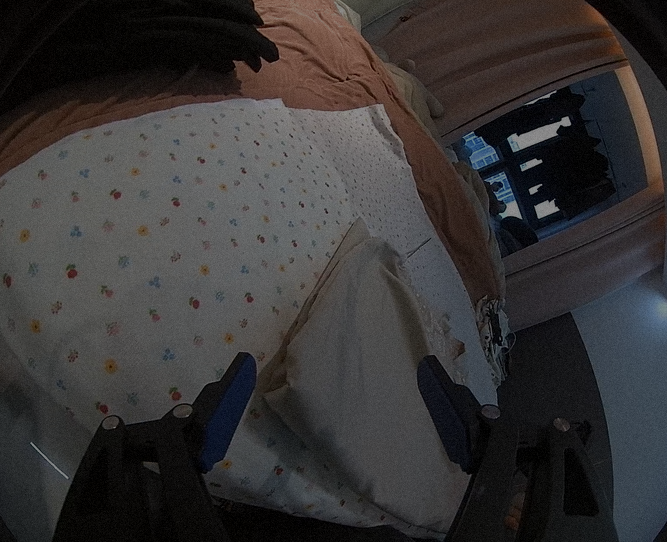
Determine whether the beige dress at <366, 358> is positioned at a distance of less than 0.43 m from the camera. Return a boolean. True
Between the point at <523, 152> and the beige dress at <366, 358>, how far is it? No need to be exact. About 2.56 m
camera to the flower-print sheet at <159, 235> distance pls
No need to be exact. About 0.14 m
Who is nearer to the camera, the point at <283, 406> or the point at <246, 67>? The point at <283, 406>
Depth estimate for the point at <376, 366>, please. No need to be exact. About 0.25 m
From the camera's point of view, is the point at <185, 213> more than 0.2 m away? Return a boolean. False
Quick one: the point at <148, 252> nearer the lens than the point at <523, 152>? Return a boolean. True
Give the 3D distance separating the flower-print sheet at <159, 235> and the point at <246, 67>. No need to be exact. About 0.31 m
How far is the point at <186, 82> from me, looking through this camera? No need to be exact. About 0.19 m
